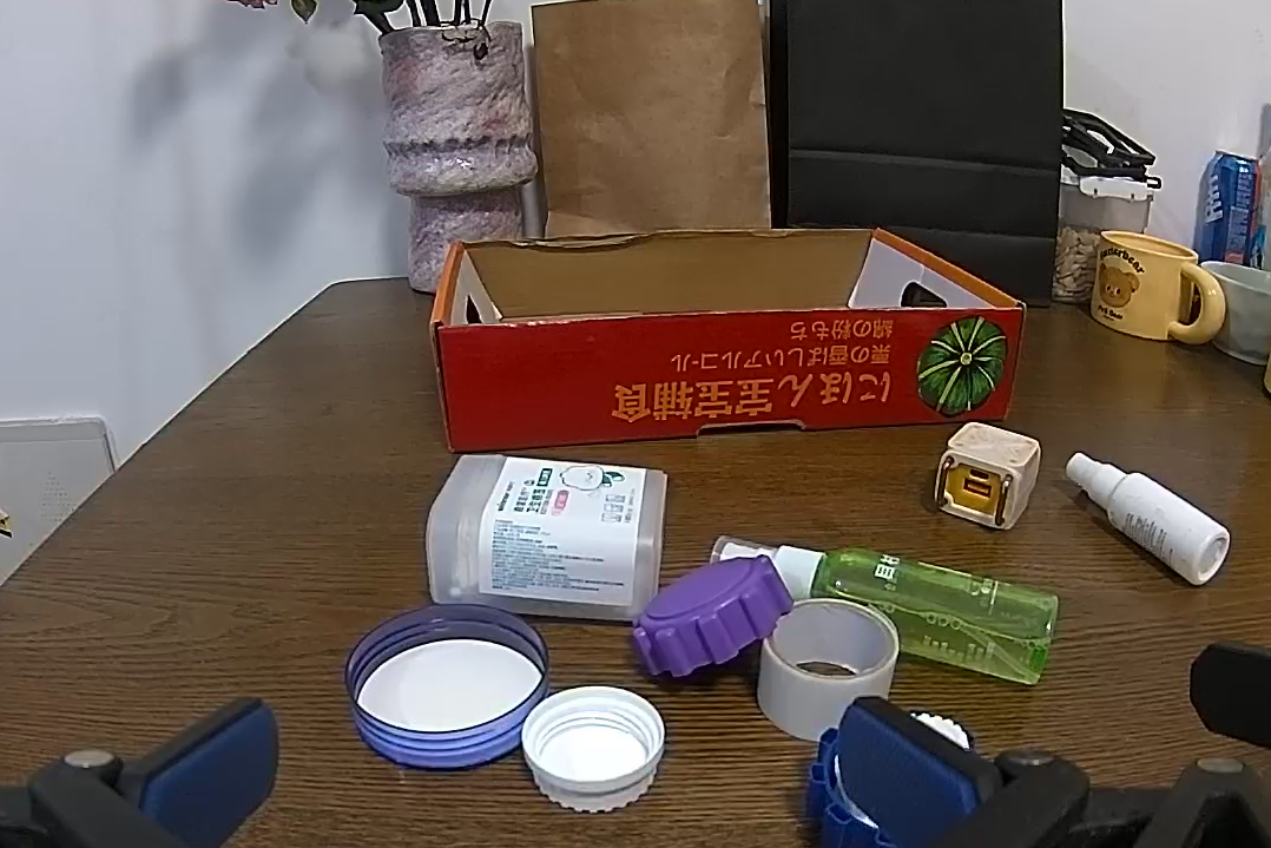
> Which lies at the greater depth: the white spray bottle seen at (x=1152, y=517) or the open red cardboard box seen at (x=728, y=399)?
The open red cardboard box
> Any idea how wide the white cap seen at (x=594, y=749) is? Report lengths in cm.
4 centimetres
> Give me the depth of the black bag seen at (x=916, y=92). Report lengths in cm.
65 centimetres
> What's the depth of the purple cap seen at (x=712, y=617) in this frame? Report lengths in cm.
27 centimetres
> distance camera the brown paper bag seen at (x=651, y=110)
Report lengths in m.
0.72 metres
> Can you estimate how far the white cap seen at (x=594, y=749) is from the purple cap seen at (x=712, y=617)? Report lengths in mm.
55 millimetres
